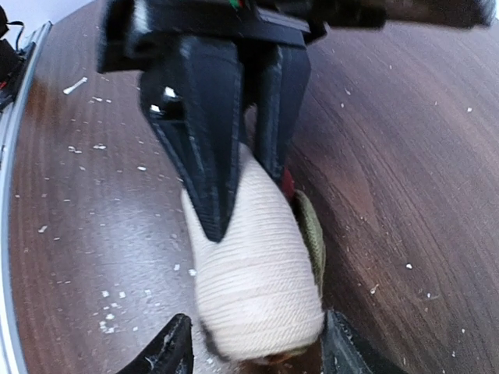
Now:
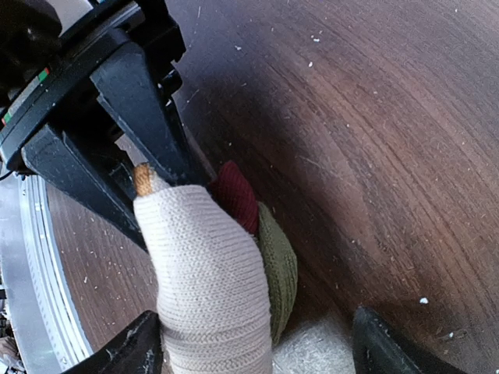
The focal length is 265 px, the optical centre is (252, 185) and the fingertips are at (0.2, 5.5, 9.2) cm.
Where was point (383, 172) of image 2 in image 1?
[383, 178]
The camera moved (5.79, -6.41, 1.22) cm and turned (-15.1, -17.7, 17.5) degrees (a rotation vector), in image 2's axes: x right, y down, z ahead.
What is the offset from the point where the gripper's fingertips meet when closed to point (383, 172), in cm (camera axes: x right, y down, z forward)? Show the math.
Same point in image 1: (383, 178)
Lens distortion: noticeable, but triangulation still works here
With the camera's turn undone = (383, 178) rotated by (15.1, 17.7, -17.5) degrees = (499, 26)
Shift in y = 26 - 172 = -146 px
Pixels from centre = 26 - 185 = -159 px
Depth = (focal length * move down - pixels from centre * move ahead) / shift = (265 * (-6.41) - (-159) * 1.22) / (-146) = (-1698.65 - (-193.98)) / (-146) = -1504.67 / (-146) = 10.3 cm
Right of the camera ≈ 5.6 cm
Down from the camera ≈ -0.5 cm
Offset = (right, down, depth) - fingertips = (5.6, -0.5, 10.3) - (0.2, 5.5, 9.2) = (5.4, -6.0, 1.1) cm
Would the fingertips close on that exact spot? no
